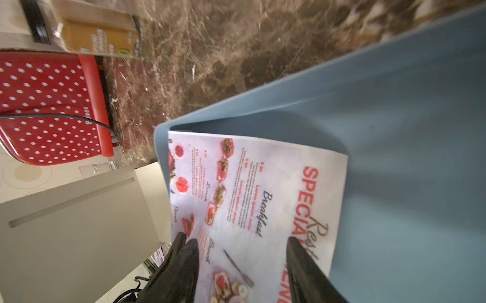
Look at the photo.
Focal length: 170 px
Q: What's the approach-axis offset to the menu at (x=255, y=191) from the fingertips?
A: Still 3.6cm.
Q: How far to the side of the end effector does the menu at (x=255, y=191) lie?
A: About 0.9cm right, I think.
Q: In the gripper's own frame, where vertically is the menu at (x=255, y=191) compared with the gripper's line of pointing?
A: I'd say 0.8cm up.
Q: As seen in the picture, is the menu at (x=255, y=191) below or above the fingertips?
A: The menu at (x=255, y=191) appears above the fingertips in the picture.
